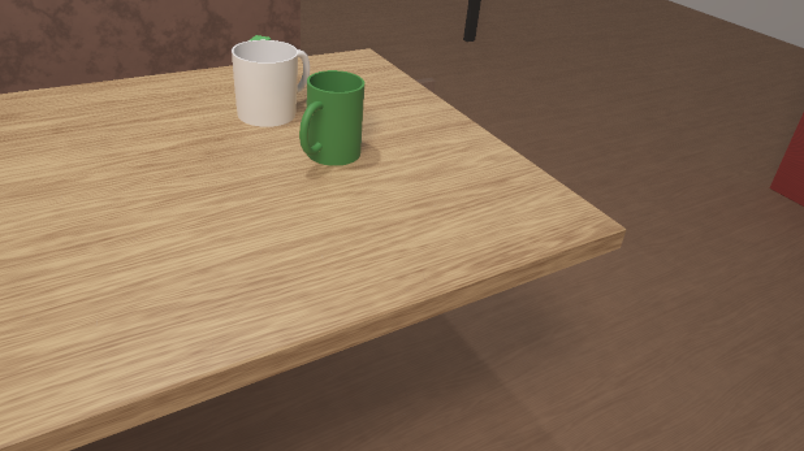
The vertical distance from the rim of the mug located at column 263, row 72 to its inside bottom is 9cm.
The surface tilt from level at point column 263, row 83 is 89 degrees.
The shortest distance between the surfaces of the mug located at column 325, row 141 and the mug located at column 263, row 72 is 6cm.
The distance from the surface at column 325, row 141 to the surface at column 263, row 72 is 13cm.
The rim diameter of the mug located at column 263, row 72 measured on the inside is 8cm.
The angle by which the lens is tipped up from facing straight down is 55 degrees.
